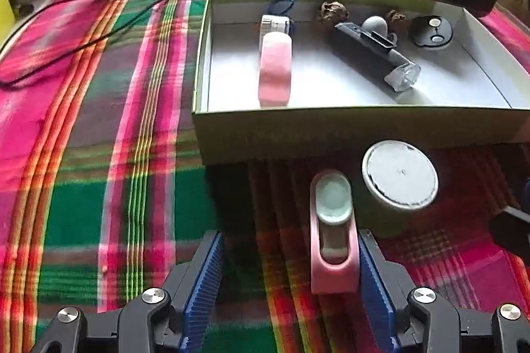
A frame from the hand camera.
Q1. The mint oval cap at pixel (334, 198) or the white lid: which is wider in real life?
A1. The white lid.

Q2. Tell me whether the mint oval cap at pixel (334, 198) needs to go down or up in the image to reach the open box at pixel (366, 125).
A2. Up.

